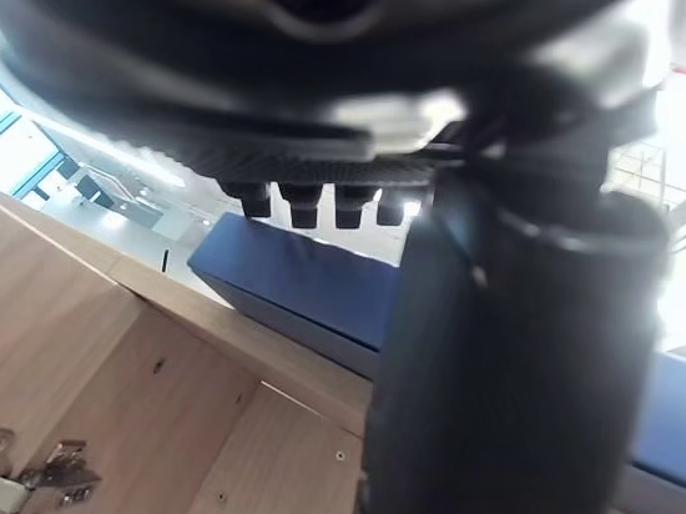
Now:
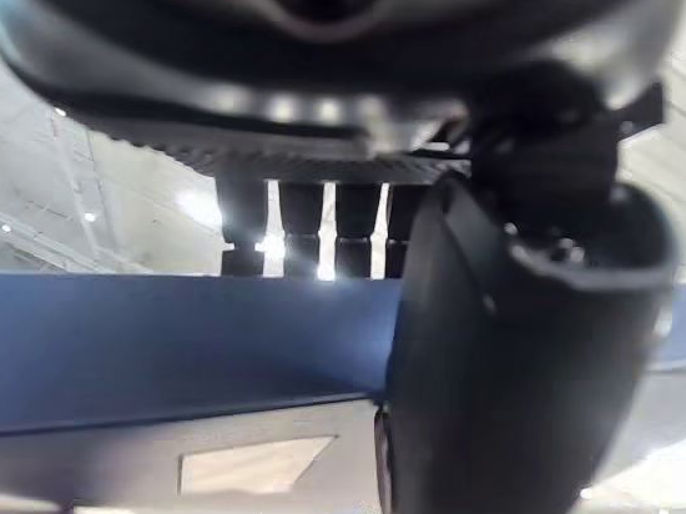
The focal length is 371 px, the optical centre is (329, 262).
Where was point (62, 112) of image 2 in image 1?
on the gripper
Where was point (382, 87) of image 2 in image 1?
on the gripper
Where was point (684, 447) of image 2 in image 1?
out of view
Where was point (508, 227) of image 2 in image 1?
moved
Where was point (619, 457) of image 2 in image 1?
out of view
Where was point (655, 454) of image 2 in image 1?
out of view
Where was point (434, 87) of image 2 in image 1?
on the gripper
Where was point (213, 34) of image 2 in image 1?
on the gripper
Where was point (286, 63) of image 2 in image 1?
on the gripper
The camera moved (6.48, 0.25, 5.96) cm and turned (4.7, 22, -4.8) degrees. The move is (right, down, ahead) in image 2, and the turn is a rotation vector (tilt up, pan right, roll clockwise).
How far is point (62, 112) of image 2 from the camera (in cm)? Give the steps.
Match in image 1: it moves with the camera, so can't triangulate
Depth ≈ 5.4 cm
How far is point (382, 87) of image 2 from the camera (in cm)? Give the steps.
Match in image 1: it moves with the camera, so can't triangulate
Depth ≈ 4.9 cm
